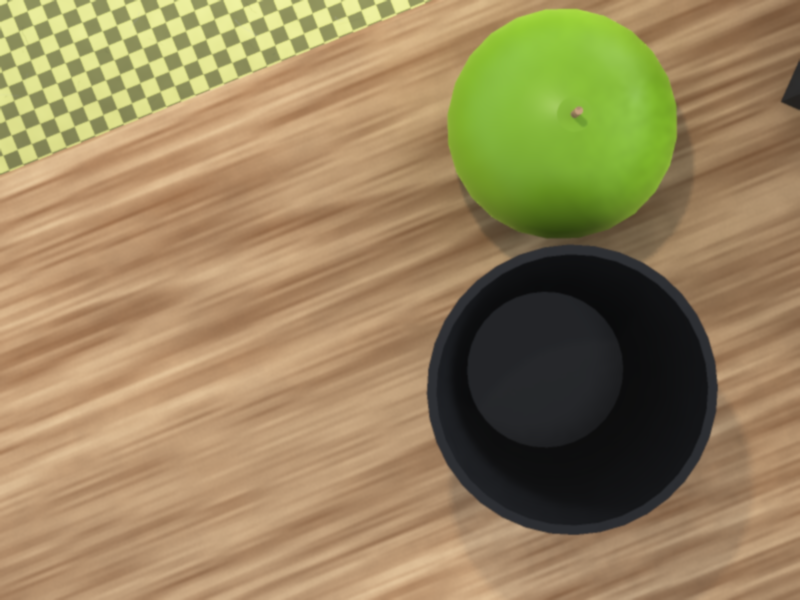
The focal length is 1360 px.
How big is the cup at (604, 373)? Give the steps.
Real size ≈ 8.9 cm
Edges: (442, 454), (701, 325)
Size in the image = √((701 - 442)² + (454 - 325)²) = 289 px
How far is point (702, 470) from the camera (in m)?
0.501
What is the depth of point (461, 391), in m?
0.475
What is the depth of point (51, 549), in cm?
50.2
